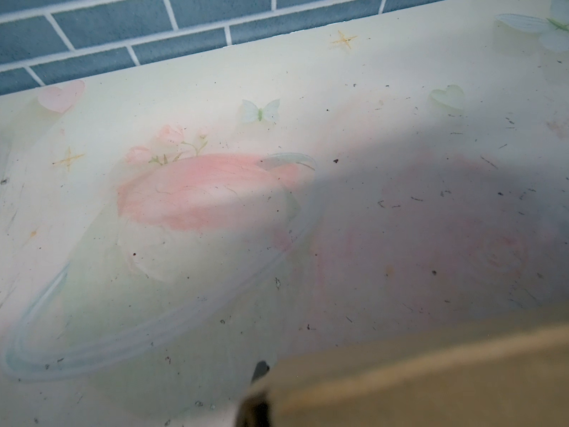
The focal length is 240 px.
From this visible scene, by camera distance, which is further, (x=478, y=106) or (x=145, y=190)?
(x=478, y=106)

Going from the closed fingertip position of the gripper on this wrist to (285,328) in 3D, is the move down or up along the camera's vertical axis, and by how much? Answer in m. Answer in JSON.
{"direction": "down", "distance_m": 0.019}

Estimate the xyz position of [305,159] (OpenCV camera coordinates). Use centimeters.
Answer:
(1.9, -4.6, 23.5)

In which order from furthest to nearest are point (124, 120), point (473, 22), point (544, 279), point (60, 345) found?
point (473, 22) > point (124, 120) > point (544, 279) > point (60, 345)

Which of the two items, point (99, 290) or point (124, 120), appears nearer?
point (99, 290)

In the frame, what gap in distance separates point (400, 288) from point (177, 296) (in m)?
0.168

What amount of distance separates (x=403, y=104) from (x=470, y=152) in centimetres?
7.8

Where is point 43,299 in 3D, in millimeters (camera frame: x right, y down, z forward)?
(-190, 62, 173)

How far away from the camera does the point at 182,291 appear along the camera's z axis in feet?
0.582

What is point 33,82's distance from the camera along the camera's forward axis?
309mm

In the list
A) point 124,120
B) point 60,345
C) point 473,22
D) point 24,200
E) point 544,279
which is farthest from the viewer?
point 473,22

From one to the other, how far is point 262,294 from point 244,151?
132 millimetres

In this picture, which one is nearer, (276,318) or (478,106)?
(276,318)

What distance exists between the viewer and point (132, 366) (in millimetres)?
153

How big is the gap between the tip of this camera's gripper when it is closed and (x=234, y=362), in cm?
8.1

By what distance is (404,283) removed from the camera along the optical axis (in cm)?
18.2

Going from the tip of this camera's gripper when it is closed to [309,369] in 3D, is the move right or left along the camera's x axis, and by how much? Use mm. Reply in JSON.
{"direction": "right", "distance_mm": 22}

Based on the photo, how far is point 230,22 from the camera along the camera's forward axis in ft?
1.075

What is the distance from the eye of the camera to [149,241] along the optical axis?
0.196 m

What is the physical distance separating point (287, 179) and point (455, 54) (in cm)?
25.3

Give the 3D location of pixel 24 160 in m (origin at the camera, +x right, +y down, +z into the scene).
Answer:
(-0.266, -0.051, 0.234)

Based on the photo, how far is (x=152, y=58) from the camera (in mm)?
332

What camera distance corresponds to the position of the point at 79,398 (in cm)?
14.4

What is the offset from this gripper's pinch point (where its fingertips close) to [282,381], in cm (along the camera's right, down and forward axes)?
(0.4, 4.4, 5.9)

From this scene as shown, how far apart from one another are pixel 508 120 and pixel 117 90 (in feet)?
1.368

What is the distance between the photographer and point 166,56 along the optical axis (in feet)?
1.096

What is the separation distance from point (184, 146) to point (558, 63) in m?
0.411
